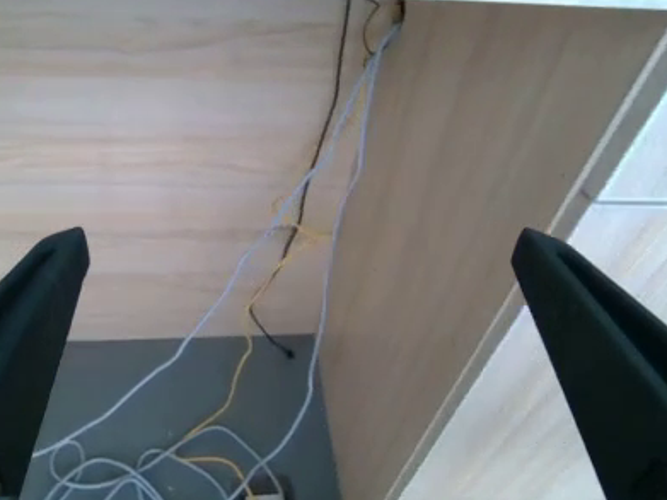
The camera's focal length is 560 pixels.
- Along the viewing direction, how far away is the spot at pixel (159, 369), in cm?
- From where the picture was taken, the spot at pixel (159, 369) is about 115.8cm away.
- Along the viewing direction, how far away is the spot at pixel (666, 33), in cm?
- From where the picture was taken, the spot at pixel (666, 33) is about 36.8cm away.
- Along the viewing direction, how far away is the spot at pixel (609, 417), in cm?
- From where the picture was taken, the spot at pixel (609, 417) is about 10.3cm away.
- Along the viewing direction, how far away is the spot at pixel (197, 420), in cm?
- From where the picture was taken, the spot at pixel (197, 420) is about 110.8cm away.
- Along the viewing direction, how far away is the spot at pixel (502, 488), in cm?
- From where the picture was taken, the spot at pixel (502, 488) is about 79.5cm away.
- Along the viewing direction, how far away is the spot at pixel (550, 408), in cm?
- From where the picture was taken, the spot at pixel (550, 408) is about 63.8cm away.
